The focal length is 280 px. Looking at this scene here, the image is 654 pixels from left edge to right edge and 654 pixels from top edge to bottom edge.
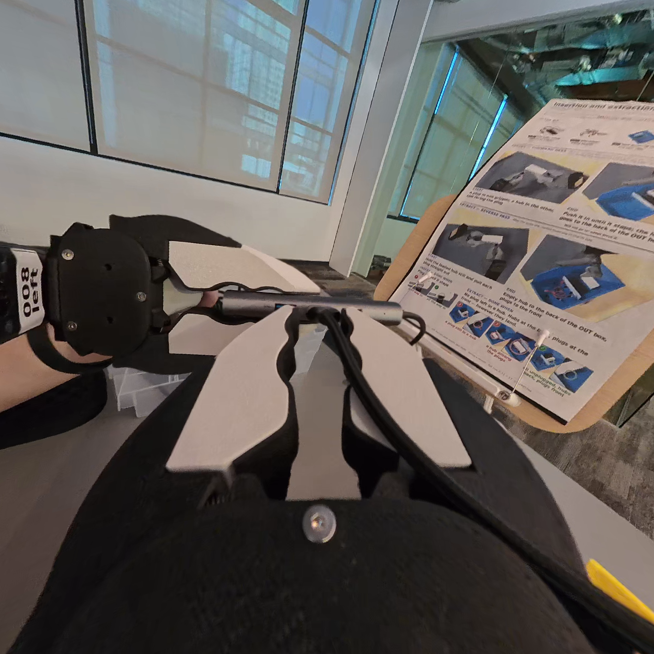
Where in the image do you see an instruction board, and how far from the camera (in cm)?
(409, 280), 48.1 cm

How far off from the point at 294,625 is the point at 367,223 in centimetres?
393.9

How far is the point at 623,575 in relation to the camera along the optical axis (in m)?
0.340

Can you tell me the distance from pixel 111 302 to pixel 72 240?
3.7 cm

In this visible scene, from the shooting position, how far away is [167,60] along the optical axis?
80.98 inches

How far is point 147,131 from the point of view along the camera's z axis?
2.172 metres

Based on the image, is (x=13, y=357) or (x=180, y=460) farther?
(x=13, y=357)

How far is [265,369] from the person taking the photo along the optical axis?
9.0 cm

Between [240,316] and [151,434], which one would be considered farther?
[240,316]

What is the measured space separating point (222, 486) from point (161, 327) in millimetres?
140

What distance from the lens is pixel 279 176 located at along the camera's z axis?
2.967 metres

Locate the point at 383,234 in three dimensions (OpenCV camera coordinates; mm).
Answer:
(841, -1387, 4256)

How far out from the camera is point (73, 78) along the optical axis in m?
1.829

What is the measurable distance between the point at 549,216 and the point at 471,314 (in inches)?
6.13

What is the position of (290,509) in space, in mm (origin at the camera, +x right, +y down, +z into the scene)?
(-7, 33, 52)

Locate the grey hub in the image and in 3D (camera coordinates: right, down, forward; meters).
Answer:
(311,305), at (-0.010, -0.013, 0.170)

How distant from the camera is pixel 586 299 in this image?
1.093 ft

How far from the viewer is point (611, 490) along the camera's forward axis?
4.886 feet

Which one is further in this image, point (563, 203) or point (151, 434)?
point (563, 203)
